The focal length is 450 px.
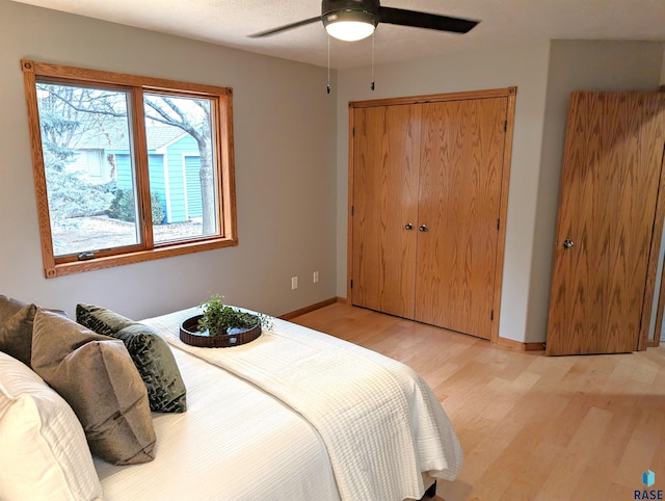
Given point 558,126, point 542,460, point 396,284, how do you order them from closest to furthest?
1. point 542,460
2. point 558,126
3. point 396,284

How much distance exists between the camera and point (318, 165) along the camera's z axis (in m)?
4.41

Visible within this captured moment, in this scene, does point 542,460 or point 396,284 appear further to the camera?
point 396,284

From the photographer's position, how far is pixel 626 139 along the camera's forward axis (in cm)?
328

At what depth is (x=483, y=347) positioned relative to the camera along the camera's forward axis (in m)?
3.72

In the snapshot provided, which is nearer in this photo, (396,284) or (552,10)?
(552,10)

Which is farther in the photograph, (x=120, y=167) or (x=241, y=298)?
(x=241, y=298)

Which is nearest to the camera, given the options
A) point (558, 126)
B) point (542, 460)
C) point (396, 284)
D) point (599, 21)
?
point (542, 460)

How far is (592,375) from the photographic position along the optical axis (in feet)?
10.6

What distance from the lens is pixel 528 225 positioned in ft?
11.5

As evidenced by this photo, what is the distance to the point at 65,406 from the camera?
1197mm

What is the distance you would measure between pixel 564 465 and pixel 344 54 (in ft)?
10.7

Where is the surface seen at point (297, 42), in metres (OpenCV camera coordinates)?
(-0.26, -1.53, 3.32)

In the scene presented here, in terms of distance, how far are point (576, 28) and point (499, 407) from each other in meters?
2.50

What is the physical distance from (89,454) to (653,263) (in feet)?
12.7

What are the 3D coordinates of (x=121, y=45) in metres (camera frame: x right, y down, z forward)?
(-1.36, -1.32, 2.91)

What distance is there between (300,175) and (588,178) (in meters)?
2.37

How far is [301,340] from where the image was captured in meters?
2.22

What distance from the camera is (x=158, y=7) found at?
2568 millimetres

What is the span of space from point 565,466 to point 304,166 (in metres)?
3.09

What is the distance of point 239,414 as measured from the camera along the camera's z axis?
1.59 m

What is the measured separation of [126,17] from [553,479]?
348cm

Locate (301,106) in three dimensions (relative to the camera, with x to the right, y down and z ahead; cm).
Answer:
(-28, -132, 414)
